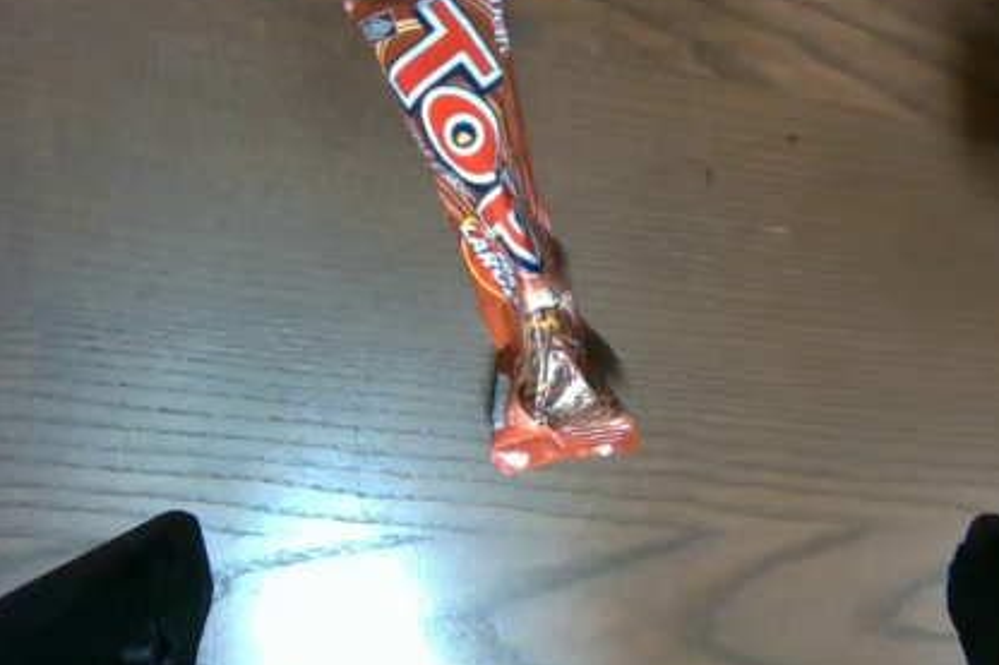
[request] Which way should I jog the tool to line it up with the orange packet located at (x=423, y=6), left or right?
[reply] Left
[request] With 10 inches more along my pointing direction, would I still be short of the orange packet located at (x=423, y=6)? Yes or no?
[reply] No
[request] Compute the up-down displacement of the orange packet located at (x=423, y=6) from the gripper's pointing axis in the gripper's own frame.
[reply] Up 1.7 inches
